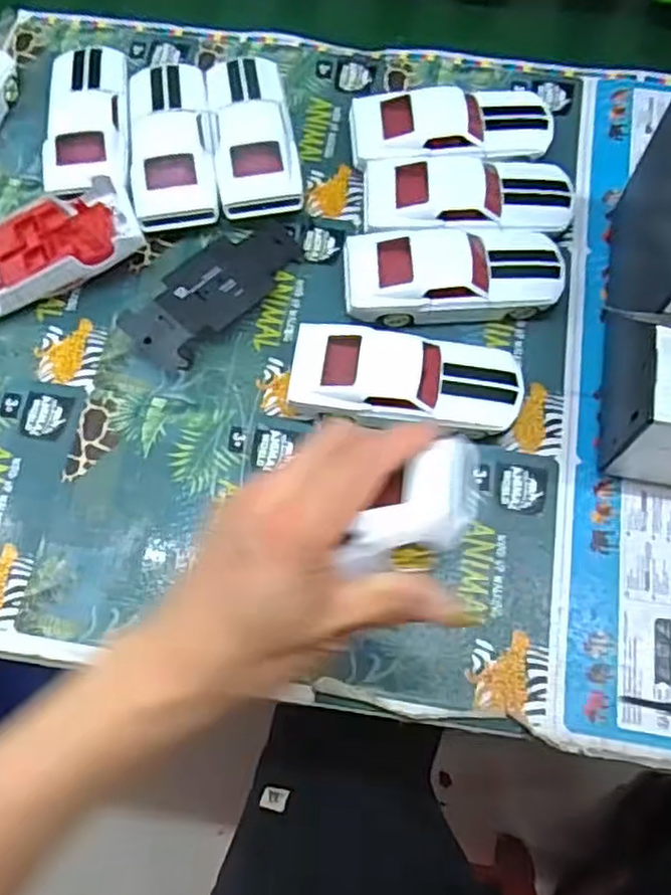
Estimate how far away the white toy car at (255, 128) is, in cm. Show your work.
Opposite edges: (241, 57), (265, 216)
Actual span ≈ 10.6 cm
Span in pixels = √((265 - 241)² + (216 - 57)²) = 161 px
Focal length ≈ 690 px
Distance from the camera = focal length · actual span / span in pixels = 690 · 10.6 / 161 = 45.4 cm
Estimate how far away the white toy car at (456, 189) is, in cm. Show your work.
Opposite edges: (363, 192), (573, 195)
Actual span ≈ 13.2 cm
Span in pixels = √((573 - 363)² + (195 - 192)²) = 210 px
Distance from the camera = focal length · actual span / span in pixels = 690 · 13.2 / 210 = 43.4 cm
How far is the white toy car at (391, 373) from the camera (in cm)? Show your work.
Opposite edges: (291, 364), (523, 397)
Actual span ≈ 13.4 cm
Span in pixels = √((523 - 291)² + (397 - 364)²) = 234 px
Distance from the camera = focal length · actual span / span in pixels = 690 · 13.4 / 234 = 39.5 cm
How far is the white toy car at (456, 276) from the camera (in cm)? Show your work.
Opposite edges: (343, 281), (567, 270)
Actual span ≈ 13.5 cm
Span in pixels = √((567 - 343)² + (281 - 270)²) = 224 px
Distance from the camera = focal length · actual span / span in pixels = 690 · 13.5 / 224 = 41.6 cm
